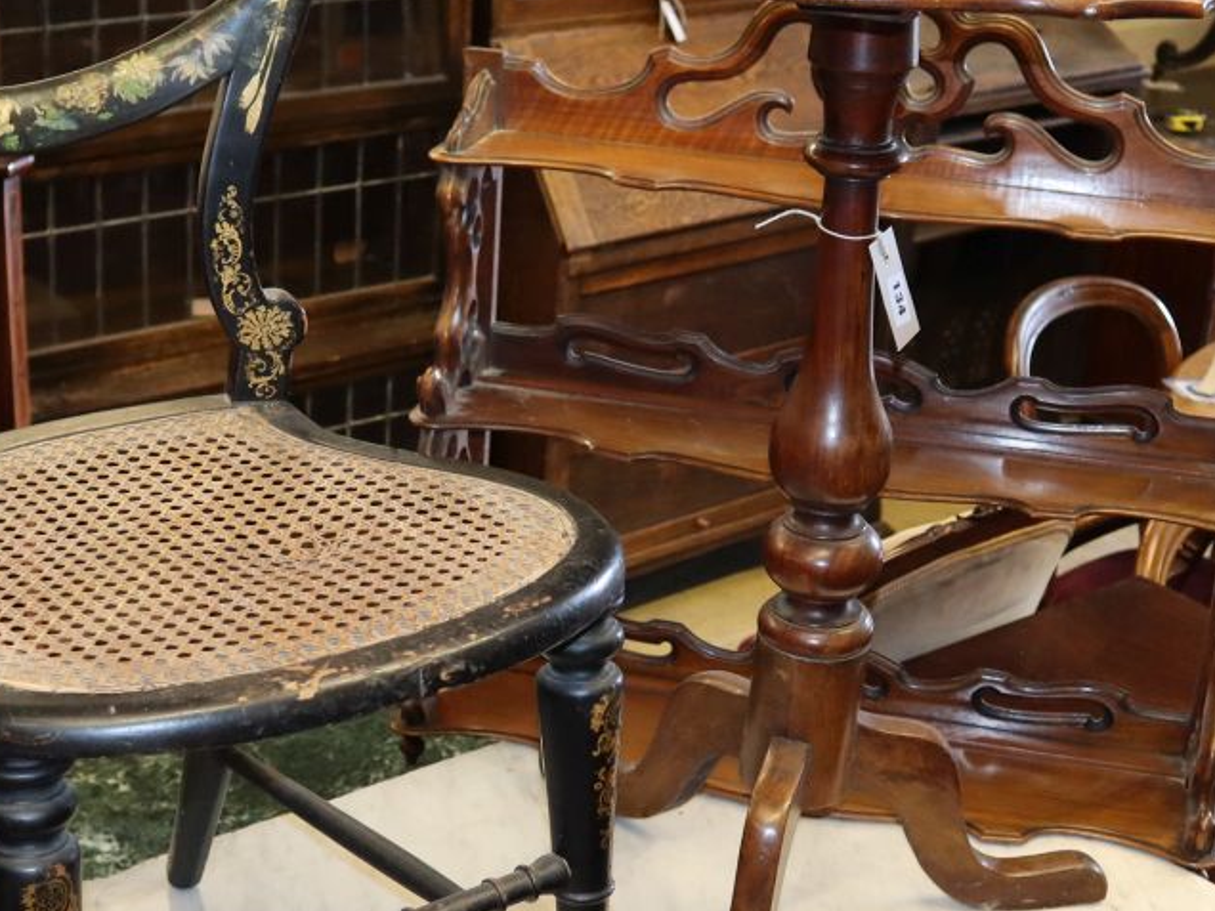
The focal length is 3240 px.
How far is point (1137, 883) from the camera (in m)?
1.980
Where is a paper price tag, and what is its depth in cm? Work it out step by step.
Location: (893, 289)
Edge pixels: (879, 232), (906, 344)
Span in the image = √((906 - 879)² + (344 - 232)²) = 115 px
Real span ≈ 7.0 cm
Distance from the camera = focal length · real span / span in the image = 3240 · 7.0 / 115 = 197.2 cm
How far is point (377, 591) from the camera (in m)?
1.576
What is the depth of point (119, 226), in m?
3.144
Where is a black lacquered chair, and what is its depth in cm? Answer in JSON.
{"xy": [134, 499], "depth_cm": 167.9}
